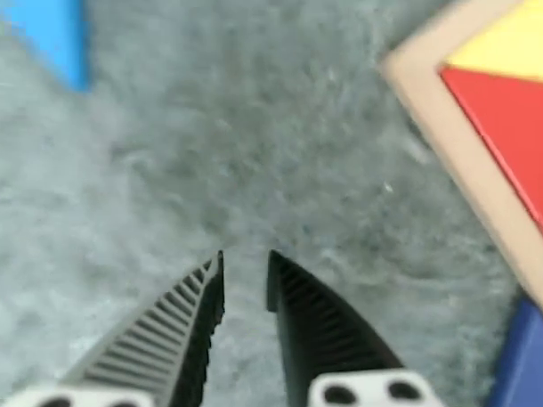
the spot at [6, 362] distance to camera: 0.14m
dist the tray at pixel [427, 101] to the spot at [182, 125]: 0.07m
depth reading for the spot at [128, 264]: 0.13m
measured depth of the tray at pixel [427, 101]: 0.11m
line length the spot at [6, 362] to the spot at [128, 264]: 0.06m
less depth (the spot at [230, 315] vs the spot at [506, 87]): the spot at [506, 87]
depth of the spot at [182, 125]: 0.12m
